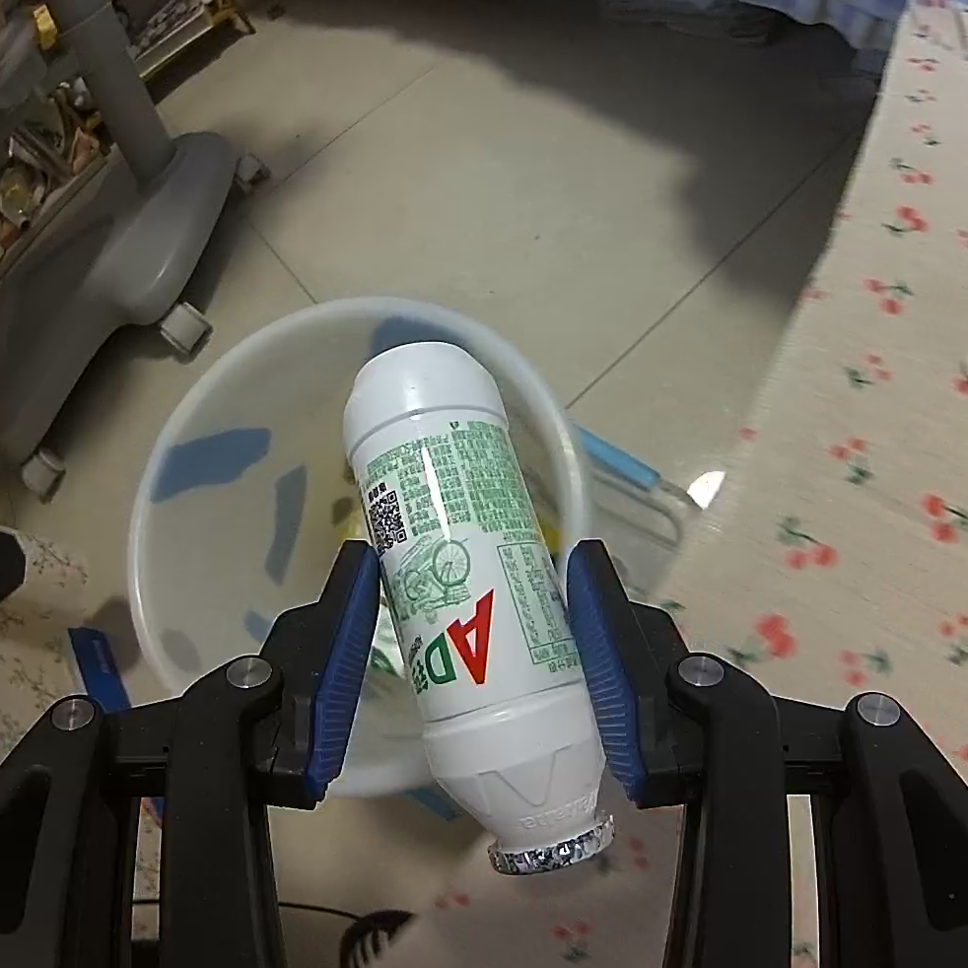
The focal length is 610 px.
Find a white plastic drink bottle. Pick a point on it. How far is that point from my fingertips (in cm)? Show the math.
Where the fingertips would meet: at (480, 571), depth ≈ 12.9 cm
White plastic drink bottle: at (512, 744), depth ≈ 9.0 cm
Ahead = object depth - fingertip depth = 9.0 - 12.9 = -3.9 cm
Right of the fingertips ≈ 0.5 cm
Down from the fingertips ≈ 2.0 cm
Distance = sqrt(ahead^2 + right^2 + down^2) = sqrt((-3.9)^2 + 0.5^2 + 2.0^2) = 4.4 cm
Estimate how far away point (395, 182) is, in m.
0.757
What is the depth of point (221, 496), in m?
0.270
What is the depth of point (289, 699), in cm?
7.3
